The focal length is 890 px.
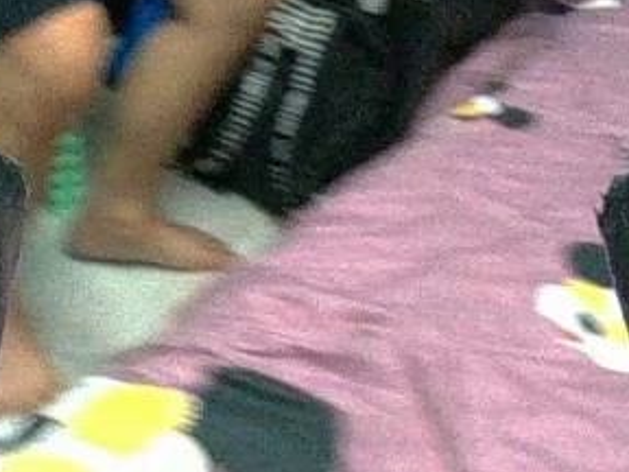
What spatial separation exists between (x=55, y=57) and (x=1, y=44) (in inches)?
2.06

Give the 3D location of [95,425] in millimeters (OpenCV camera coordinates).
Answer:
(-130, 110, 531)

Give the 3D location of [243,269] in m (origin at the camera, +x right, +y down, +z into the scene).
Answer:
(-0.055, 0.024, 0.683)

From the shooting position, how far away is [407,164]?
0.821m

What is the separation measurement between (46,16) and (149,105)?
0.297m

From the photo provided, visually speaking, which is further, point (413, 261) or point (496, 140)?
point (496, 140)

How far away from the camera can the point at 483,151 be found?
0.852 meters

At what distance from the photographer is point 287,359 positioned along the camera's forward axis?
1.964ft

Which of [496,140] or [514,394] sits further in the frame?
[496,140]

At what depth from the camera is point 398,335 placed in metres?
0.623

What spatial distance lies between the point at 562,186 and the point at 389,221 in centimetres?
19.0

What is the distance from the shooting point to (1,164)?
89 millimetres

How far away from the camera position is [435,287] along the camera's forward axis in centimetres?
67.8

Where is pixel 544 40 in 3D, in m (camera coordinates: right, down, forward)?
(0.282, -0.243, 1.102)

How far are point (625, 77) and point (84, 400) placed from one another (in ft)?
2.406

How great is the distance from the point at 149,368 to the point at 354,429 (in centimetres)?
13.7

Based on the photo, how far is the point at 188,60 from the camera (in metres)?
1.032

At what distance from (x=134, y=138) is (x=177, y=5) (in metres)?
0.182

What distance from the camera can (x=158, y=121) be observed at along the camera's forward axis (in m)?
1.076

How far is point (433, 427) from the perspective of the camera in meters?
0.573
